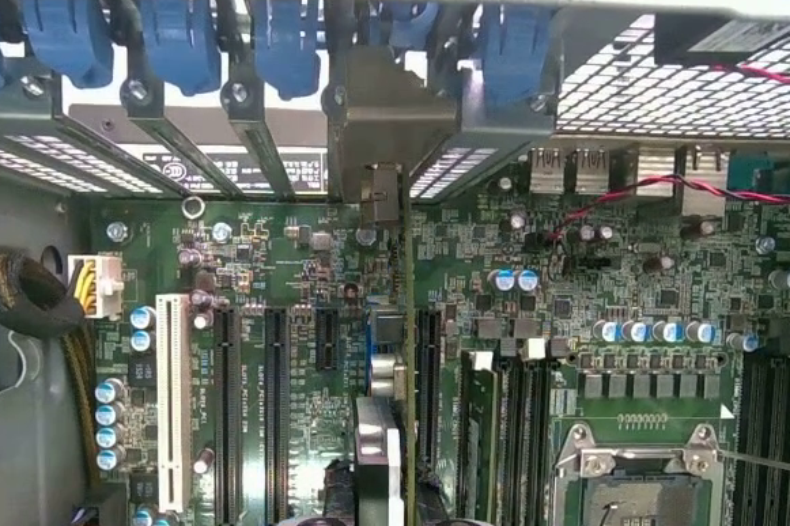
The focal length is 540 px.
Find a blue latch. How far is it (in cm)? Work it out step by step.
Location: (178, 42)
Edge pixels: (146, 48), (215, 37)
Size in the image = √((215 - 146)² + (48 - 37)²) = 70 px
Actual size ≈ 1.2 cm
Distance = focal length · actual size / size in the image = 540 · 1.2 / 70 = 9.3 cm
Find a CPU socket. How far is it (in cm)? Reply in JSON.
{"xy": [632, 499], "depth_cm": 23.0}
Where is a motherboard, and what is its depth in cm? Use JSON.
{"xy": [302, 260], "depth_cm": 21.9}
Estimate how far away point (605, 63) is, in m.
0.125
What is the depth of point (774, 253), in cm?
22.8
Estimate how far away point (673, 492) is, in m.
0.231
